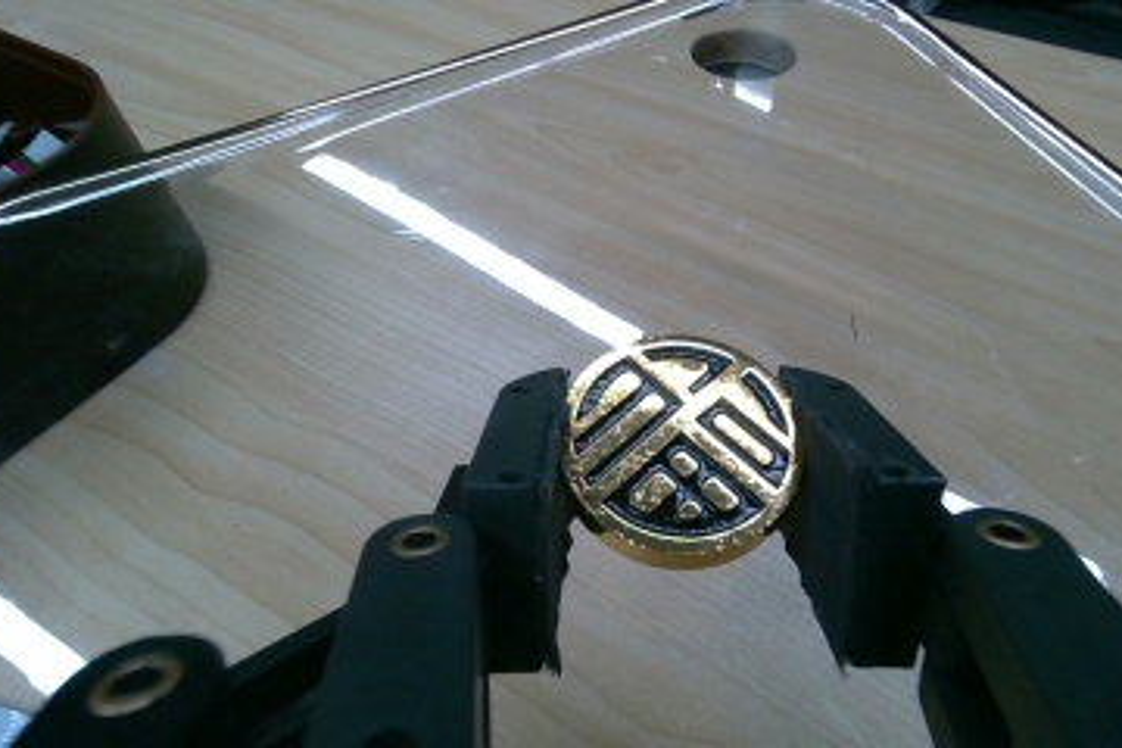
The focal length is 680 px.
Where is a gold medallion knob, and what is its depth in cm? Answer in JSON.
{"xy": [680, 444], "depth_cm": 8.6}
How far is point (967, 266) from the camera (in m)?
0.234
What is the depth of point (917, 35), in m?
0.335
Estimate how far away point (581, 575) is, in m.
0.167
